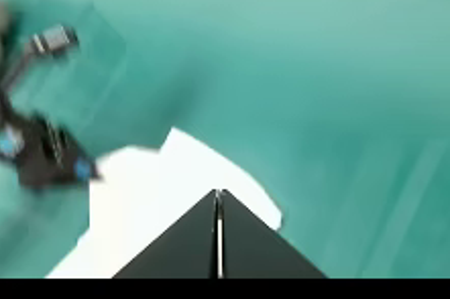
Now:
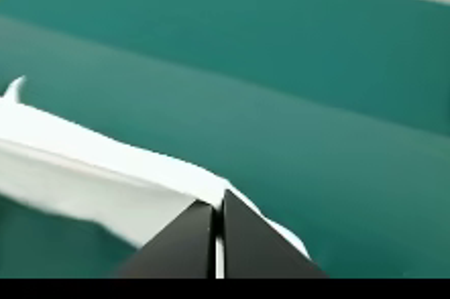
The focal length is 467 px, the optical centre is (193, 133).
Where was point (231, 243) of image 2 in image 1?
on the gripper
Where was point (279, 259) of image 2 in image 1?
on the gripper
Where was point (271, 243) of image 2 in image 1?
on the gripper
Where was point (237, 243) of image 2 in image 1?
on the gripper
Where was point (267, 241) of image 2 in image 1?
on the gripper
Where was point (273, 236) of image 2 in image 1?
on the gripper
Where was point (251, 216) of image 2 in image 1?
on the gripper
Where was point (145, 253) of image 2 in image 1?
on the gripper
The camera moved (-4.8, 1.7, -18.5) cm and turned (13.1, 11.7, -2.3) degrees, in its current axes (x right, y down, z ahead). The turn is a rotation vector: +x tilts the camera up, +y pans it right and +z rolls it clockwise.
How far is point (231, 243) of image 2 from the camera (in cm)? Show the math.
Same point in image 1: it moves with the camera, so can't triangulate
Depth ≈ 12.4 cm
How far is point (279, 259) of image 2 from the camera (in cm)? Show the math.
Same point in image 1: it moves with the camera, so can't triangulate
Depth ≈ 11.3 cm
